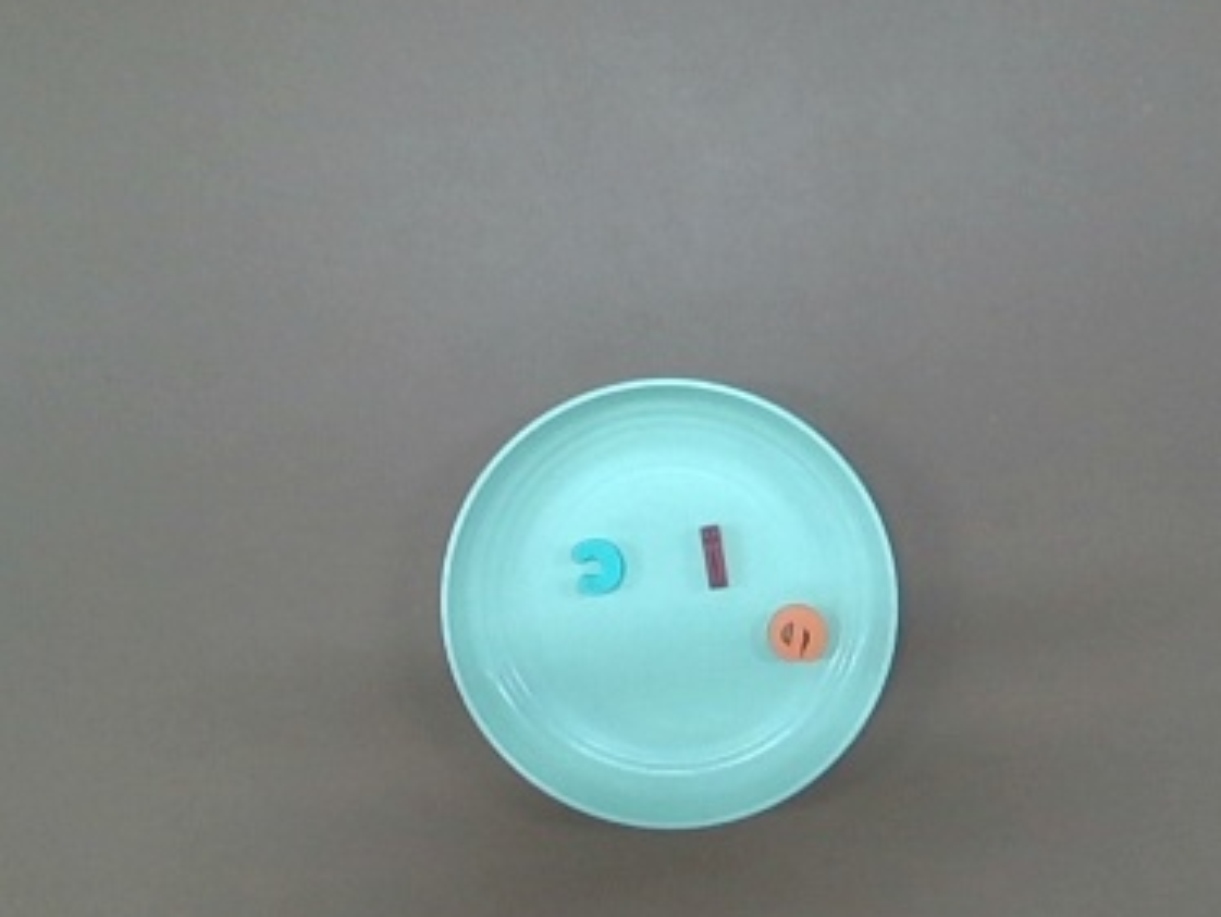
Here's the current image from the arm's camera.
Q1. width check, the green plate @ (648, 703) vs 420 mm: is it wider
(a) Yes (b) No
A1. b

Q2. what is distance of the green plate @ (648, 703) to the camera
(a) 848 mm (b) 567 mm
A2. b

